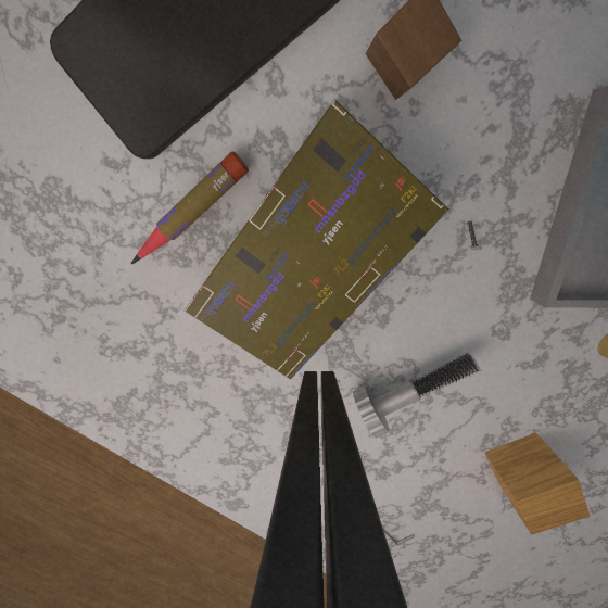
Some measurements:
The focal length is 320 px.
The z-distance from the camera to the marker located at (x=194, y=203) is 19 cm.
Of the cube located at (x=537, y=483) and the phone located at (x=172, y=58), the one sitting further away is the cube.
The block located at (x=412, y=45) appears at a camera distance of 15 cm.
